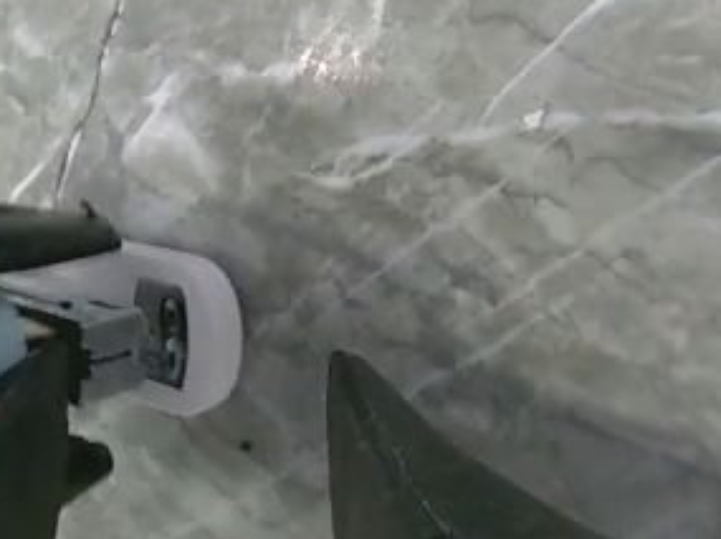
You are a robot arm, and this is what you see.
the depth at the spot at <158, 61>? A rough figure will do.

18 cm

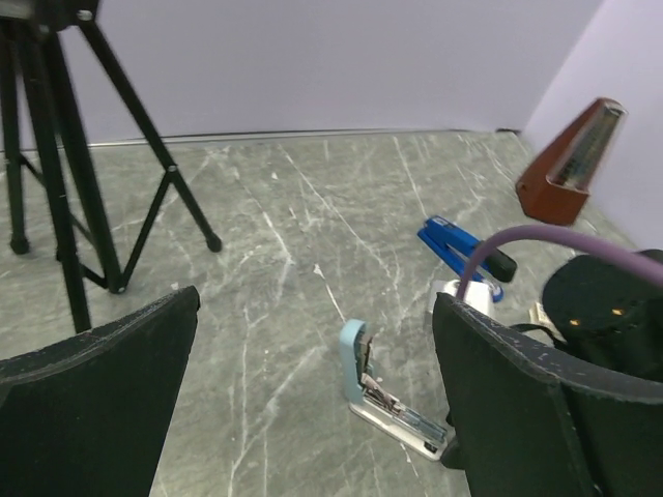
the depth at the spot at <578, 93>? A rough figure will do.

82 cm

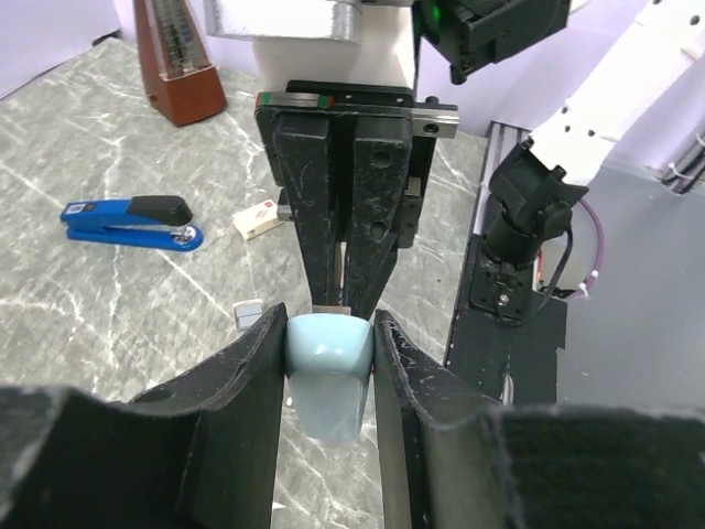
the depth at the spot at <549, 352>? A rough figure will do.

46 cm

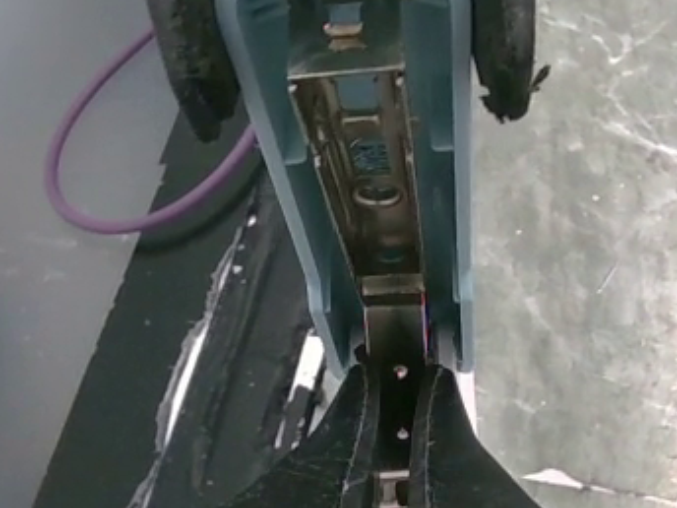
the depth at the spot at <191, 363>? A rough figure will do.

39 cm

